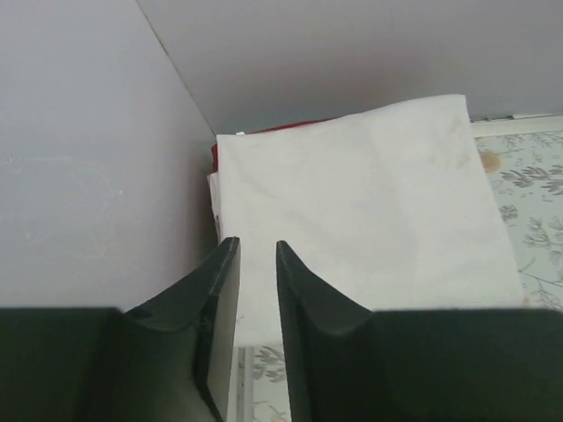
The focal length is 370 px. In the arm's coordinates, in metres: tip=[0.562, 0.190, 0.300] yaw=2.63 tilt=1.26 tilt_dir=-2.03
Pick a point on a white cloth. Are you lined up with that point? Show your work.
White cloth: pixel (378, 196)
Going straight down, the gripper lands at: (289, 297)
Gap right in the picture ≈ 0.081 m
Gap up in the picture ≈ 0.085 m
Picture right, in the arm's axes = (cos(yaw), sin(yaw)) = (cos(2.63), sin(2.63)) = (-0.872, 0.490)
Picture up, in the arm's axes = (-sin(yaw), cos(yaw)) = (-0.490, -0.872)
Move = gap right · picture right + gap up · picture up = 0.081 · (-0.872, 0.490) + 0.085 · (-0.490, -0.872) = (-0.112, -0.034) m
Target = tip + move = (0.562, 0.190) + (-0.112, -0.034) = (0.450, 0.156) m
Length of the move = √((-0.112)² + (-0.034)²) = 0.117 m
Lined up (within 0.02 m)? 0.117 ≥ 0.02, so no
